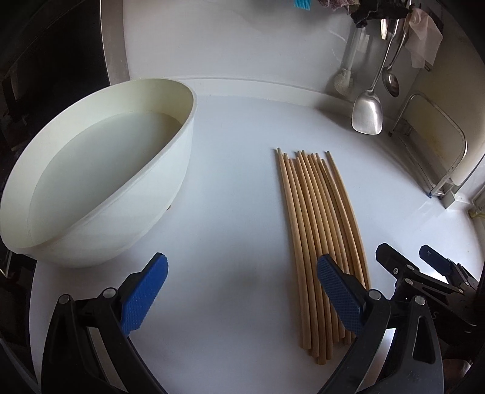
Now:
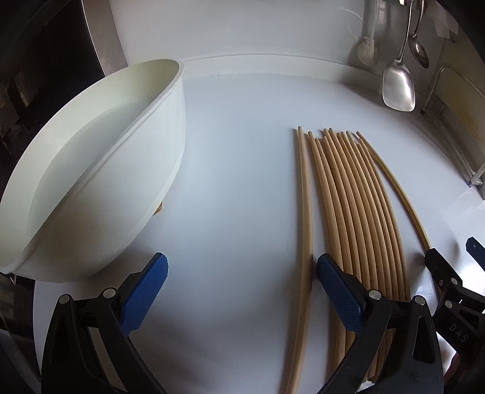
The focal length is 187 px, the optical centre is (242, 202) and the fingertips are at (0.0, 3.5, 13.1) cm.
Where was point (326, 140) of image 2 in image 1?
[298, 160]
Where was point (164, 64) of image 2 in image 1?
[172, 85]
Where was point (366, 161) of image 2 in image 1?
[330, 179]
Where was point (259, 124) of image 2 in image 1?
[247, 143]
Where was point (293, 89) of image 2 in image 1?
[275, 113]
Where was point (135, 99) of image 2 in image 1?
[138, 111]
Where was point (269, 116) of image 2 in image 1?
[254, 138]
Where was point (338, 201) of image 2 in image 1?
[306, 212]
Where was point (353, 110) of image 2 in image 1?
[324, 134]
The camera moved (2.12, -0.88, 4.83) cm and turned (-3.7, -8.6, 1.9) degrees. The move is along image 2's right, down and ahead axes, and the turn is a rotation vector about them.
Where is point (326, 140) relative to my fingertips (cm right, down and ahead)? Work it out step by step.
Same point in image 1: (298, 160)
Lens distortion: too large to triangulate
Estimated depth ≈ 17.4 cm
Right of the camera ≈ 8.7 cm
Down from the camera ≈ -6.5 cm
Offset = (right, down, depth) - fingertips = (8.7, -6.5, 17.4) - (0.0, 3.5, 13.1) = (8.7, -10.0, 4.3) cm
Would closing now pinch that exact spot? no
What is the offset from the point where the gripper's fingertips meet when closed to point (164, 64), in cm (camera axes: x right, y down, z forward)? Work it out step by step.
Same point in image 1: (172, 85)
Lens distortion: too large to triangulate
Estimated depth ≈ 15.7 cm
Right of the camera ≈ -9.0 cm
Down from the camera ≈ -15.9 cm
Offset = (right, down, depth) - fingertips = (-9.0, -15.9, 15.7) - (0.0, 3.5, 13.1) = (-9.0, -19.4, 2.6) cm
Would closing now pinch that exact spot? no
